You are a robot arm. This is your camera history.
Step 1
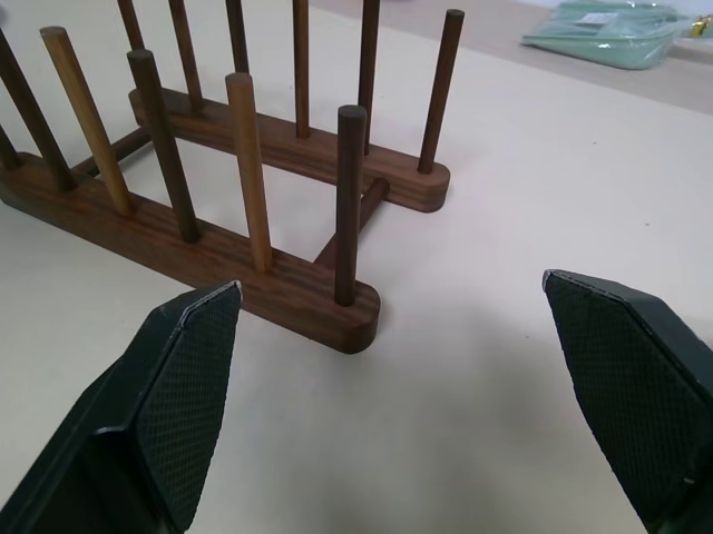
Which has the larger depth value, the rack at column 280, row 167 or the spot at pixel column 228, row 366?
The rack at column 280, row 167.
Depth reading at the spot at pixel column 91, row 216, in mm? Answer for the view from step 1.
Approximately 202 millimeters.
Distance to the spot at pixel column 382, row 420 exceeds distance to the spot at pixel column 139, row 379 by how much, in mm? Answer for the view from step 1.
Approximately 91 millimeters.
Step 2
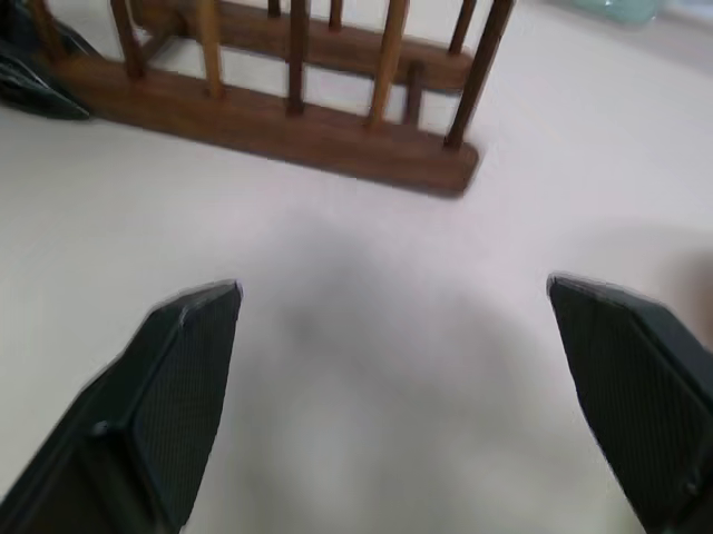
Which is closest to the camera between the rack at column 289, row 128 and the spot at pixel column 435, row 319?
The spot at pixel column 435, row 319.
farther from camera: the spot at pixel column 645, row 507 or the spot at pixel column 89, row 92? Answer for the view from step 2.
The spot at pixel column 89, row 92.
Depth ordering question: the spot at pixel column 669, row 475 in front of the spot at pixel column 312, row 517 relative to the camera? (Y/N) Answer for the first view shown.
Y.
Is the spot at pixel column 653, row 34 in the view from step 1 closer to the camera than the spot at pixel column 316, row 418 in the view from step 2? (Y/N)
N.
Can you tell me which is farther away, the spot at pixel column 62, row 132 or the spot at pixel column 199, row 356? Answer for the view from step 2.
The spot at pixel column 62, row 132.
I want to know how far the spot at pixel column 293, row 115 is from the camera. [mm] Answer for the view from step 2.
Approximately 193 millimeters.
